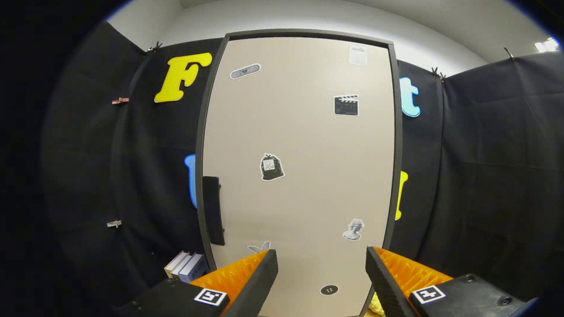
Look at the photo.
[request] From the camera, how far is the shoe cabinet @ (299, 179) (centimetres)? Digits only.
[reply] 31
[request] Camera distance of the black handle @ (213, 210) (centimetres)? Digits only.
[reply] 33
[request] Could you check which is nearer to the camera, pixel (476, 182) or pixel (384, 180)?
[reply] pixel (384, 180)
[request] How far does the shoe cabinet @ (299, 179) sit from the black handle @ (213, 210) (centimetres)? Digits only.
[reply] 17
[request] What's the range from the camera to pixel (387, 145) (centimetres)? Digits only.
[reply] 30
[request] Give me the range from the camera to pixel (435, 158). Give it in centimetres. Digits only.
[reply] 75
